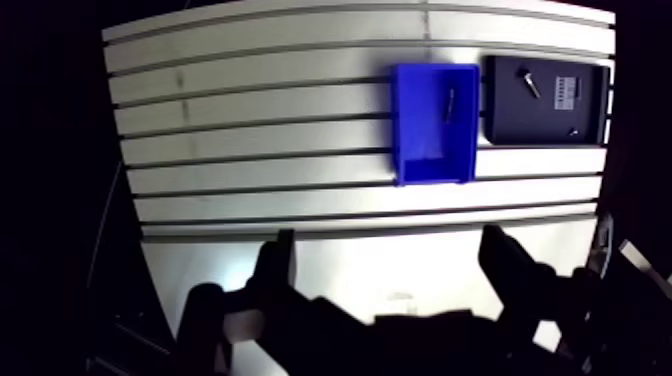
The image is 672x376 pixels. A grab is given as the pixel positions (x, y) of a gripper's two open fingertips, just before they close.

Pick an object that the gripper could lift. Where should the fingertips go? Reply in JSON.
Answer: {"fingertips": [[447, 129], [483, 144]]}

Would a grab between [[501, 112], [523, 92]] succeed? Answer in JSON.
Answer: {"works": false, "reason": "misses"}

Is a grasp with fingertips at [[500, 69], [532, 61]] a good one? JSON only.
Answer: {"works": false, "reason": "slips"}

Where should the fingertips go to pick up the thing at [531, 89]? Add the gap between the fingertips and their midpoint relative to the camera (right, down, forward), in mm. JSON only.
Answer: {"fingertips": [[521, 91], [538, 78]], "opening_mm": 35, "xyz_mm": [301, -154, 481]}

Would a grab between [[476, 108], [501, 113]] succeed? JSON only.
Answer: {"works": true}

